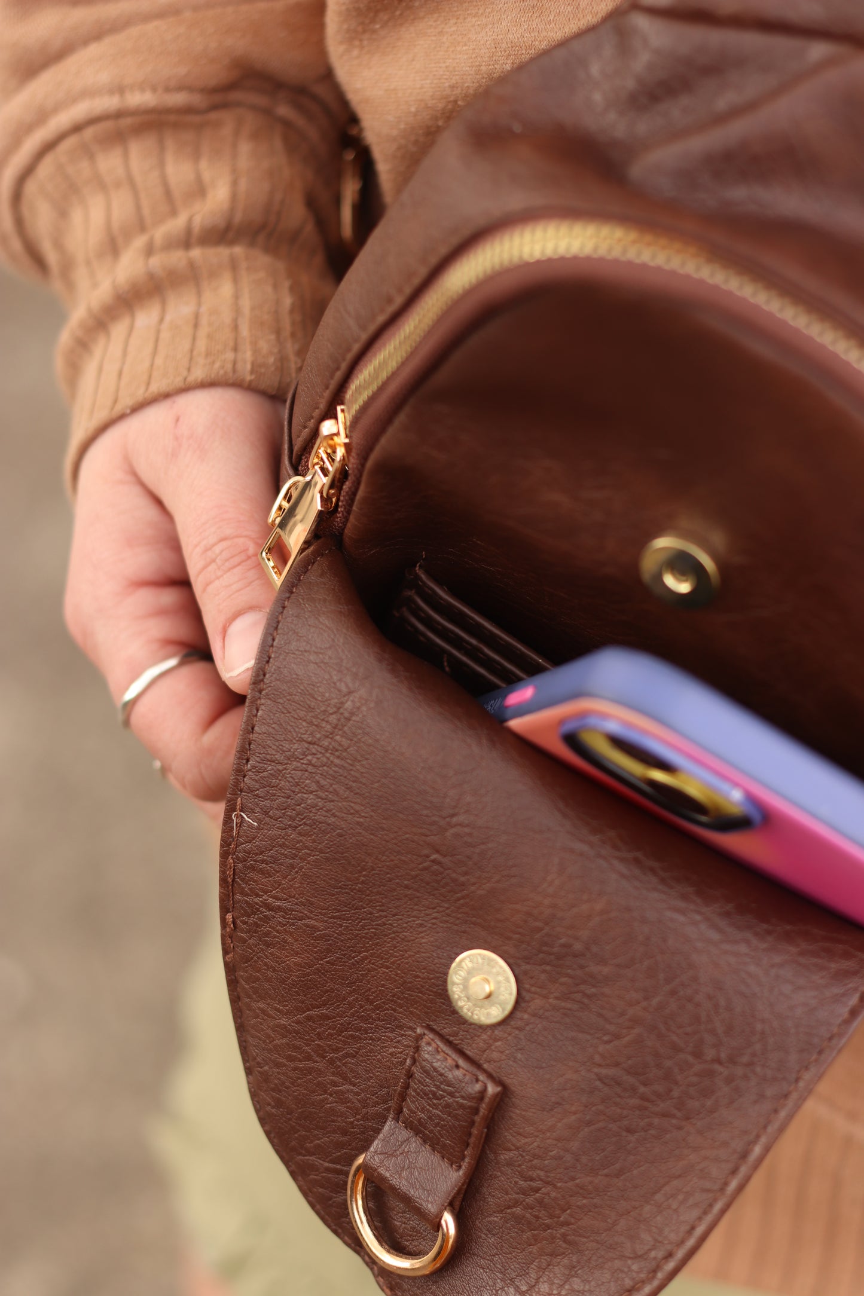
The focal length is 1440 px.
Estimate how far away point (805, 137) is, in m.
0.226
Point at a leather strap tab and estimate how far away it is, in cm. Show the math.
Pixel: (433, 1128)
Edges: (415, 1213), (454, 1047)
Size in the image = √((454 − 415)² + (1213 − 1047)²) = 171 px
Actual size ≈ 3.1 cm
Distance from the camera = focal length × actual size ÷ size in the image = 1440 × 3.1 ÷ 171 = 26.1 cm
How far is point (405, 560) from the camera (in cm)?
28.2
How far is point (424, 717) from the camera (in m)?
0.263
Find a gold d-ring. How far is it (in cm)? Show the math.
Pixel: (394, 1256)
Edges: (348, 1198), (440, 1267)
Size in the image = √((440 − 348)² + (1267 − 1198)²) = 115 px
Actual size ≈ 2.1 cm
Distance from the camera = focal length × actual size ÷ size in the image = 1440 × 2.1 ÷ 115 = 26.3 cm
